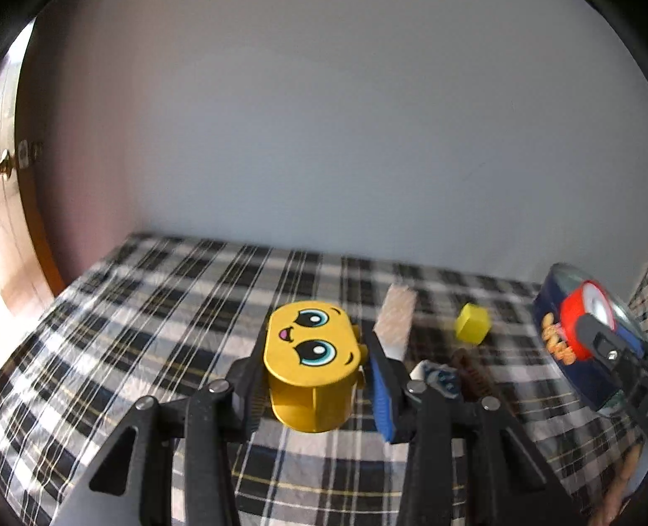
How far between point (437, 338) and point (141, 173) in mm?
461

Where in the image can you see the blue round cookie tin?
(575, 365)

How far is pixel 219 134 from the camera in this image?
28.3 centimetres

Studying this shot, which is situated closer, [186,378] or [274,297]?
[186,378]

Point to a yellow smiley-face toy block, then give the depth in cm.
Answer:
[309,365], 8.6 cm

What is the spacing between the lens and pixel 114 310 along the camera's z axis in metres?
0.198

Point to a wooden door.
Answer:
(15,239)

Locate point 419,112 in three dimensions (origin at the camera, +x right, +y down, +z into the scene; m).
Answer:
(0.114, -0.181, 0.252)

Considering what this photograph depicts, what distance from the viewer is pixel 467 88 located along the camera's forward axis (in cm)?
22.4

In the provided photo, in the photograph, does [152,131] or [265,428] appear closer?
[265,428]

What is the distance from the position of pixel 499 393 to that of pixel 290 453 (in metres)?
0.180

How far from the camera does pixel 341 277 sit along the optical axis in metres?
0.297

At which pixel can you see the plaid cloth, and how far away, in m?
[158, 322], 0.199 m

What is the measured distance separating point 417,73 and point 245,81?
0.682ft

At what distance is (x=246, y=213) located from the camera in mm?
333

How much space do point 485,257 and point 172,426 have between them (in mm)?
407

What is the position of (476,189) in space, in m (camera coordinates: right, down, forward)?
(0.204, -0.100, 0.288)

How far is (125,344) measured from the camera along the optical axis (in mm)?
167

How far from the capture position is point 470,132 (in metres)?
0.253

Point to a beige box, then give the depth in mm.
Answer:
(395, 322), 178 mm

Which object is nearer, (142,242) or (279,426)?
(279,426)

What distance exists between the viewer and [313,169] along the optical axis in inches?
11.82

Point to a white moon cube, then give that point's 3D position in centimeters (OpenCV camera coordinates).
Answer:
[440, 378], at (7.9, 7.6, 14.6)
